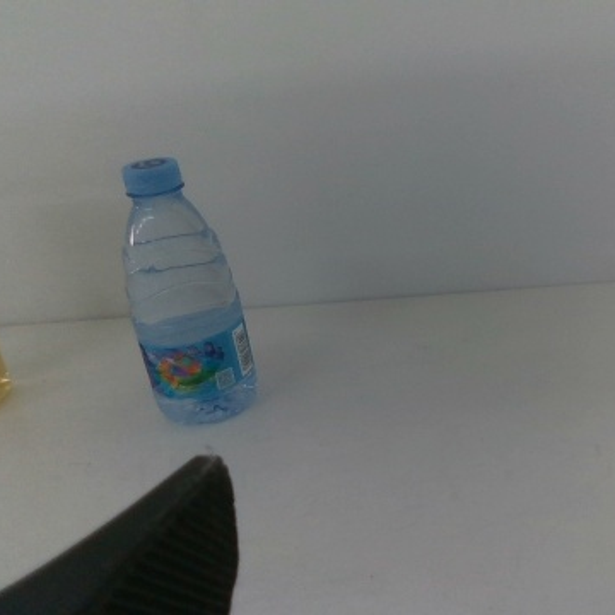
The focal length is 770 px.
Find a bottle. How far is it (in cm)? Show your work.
Pixel: (180, 284)
Opposite edges: (152, 160), (211, 421)
Span in the image = √((211 − 152)² + (421 − 160)²) = 268 px
Physical span ≈ 16.9 cm
Depth = focal length × physical span ÷ span in the image = 770 × 16.9 ÷ 268 = 48.6 cm
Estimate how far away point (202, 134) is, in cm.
60.5
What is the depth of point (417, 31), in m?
0.566
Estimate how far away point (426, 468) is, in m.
0.438
